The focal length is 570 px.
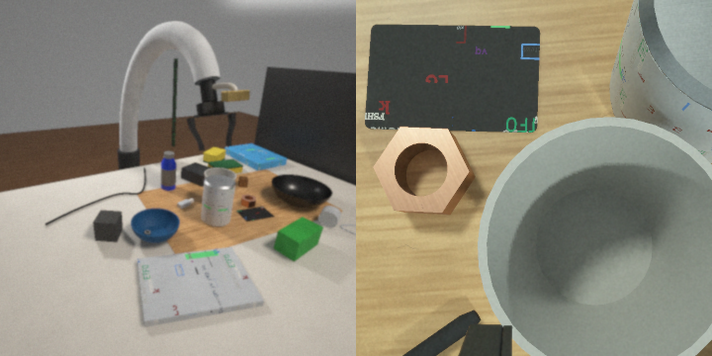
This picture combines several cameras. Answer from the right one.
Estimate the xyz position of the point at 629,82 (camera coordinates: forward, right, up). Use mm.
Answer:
(218, 36, 36)

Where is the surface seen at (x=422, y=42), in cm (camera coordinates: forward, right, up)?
(28.9, -5.6, 6.8)

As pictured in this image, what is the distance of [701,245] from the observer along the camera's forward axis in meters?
0.212

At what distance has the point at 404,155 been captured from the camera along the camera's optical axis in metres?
0.270

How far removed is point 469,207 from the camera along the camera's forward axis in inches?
10.98

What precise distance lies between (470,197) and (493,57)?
7.1 centimetres

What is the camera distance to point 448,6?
0.955 feet

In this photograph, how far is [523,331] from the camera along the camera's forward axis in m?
0.189

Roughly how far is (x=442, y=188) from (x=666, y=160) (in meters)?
0.105

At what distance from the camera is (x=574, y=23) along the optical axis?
28.7 centimetres

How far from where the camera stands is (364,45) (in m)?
0.291

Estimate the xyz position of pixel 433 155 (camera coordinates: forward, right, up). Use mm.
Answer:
(283, -50, 11)

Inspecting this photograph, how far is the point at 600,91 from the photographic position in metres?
0.283

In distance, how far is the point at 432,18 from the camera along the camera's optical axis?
29.1 centimetres
